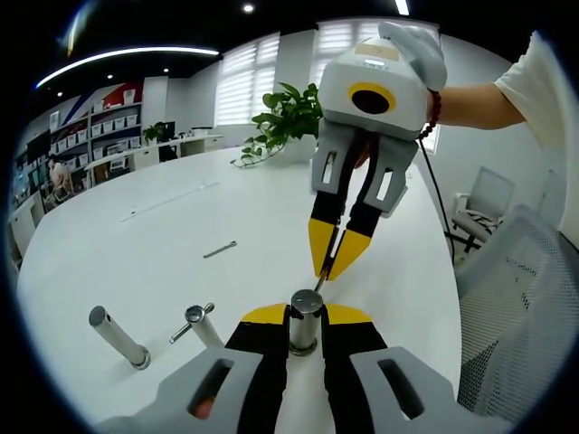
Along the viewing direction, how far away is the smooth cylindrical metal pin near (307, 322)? Approx. 10.4 centimeters
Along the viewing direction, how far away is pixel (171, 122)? Approx. 252.9 centimeters
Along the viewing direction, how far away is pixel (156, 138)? Approx. 218.1 centimeters
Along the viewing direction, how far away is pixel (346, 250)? Approx. 13.6 centimeters
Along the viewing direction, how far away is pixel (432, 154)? Approx. 166.0 centimeters
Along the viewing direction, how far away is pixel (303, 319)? Approx. 10.3 centimeters
